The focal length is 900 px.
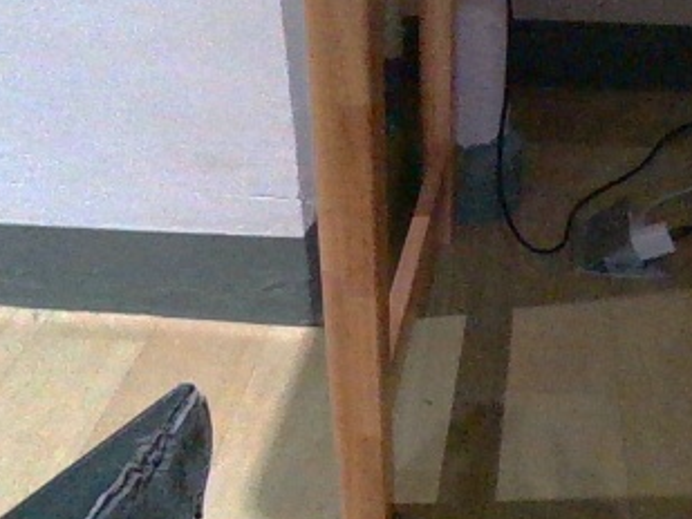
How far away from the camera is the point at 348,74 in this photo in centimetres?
49.0

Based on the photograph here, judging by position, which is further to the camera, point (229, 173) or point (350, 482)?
point (229, 173)

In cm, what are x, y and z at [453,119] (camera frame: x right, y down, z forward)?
(12.2, -15.8, 100.2)

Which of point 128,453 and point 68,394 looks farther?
point 68,394

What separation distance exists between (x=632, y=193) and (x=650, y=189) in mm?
31

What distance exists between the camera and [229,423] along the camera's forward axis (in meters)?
0.83

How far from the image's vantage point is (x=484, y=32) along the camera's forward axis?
100.5cm

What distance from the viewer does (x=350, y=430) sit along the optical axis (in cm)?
62.9

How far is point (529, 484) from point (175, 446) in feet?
2.28

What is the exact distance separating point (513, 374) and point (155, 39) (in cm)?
45.5

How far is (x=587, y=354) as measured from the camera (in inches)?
34.67

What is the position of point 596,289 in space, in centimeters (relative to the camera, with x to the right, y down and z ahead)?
(27.7, 3.4, 96.6)

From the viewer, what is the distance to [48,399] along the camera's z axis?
88.6 cm

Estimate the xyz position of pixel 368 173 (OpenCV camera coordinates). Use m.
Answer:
(0.014, -0.050, 0.525)

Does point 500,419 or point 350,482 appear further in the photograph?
point 500,419

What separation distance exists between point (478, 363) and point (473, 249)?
7.83 inches

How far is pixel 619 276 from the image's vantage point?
98.2cm

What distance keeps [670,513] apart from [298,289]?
0.46 metres

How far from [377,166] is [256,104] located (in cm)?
34.8

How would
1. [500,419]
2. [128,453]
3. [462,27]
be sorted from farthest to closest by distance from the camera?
[462,27] > [500,419] > [128,453]

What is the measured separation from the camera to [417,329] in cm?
91.6

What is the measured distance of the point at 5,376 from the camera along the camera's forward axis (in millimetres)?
916

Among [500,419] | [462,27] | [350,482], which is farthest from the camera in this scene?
[462,27]
